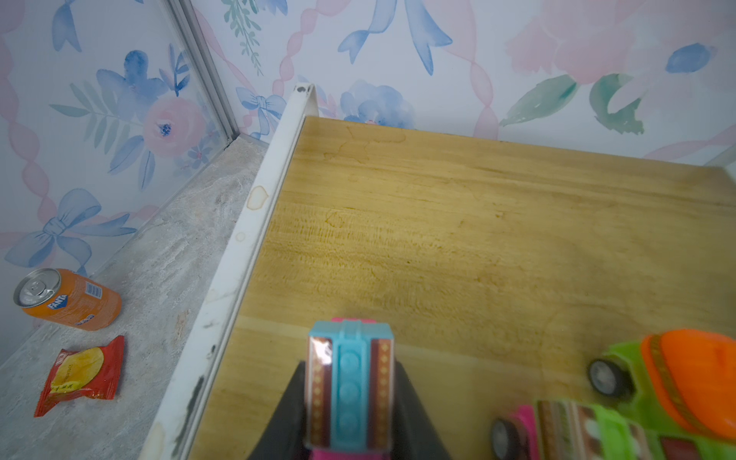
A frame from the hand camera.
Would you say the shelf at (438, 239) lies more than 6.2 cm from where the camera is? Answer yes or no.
yes
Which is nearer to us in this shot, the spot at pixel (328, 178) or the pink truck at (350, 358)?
pink truck at (350, 358)
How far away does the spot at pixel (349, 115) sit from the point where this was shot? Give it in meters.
0.502
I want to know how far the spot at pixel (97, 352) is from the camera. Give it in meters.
0.393
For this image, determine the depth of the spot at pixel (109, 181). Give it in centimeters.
49.5
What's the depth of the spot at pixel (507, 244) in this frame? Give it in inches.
5.6
